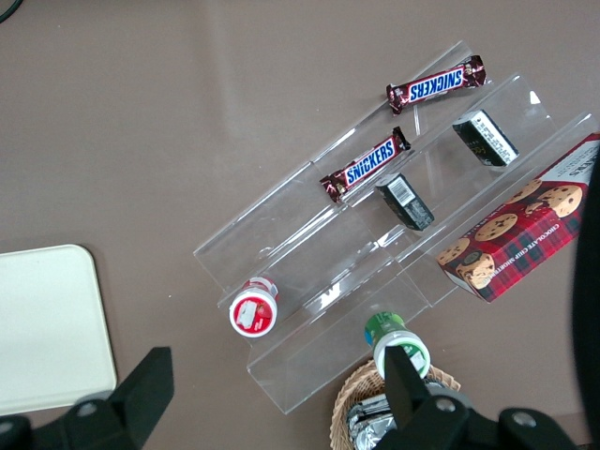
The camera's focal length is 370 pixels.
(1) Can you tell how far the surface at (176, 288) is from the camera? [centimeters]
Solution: 58.4 cm
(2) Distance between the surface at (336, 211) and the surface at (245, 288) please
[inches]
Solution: 7.6 in
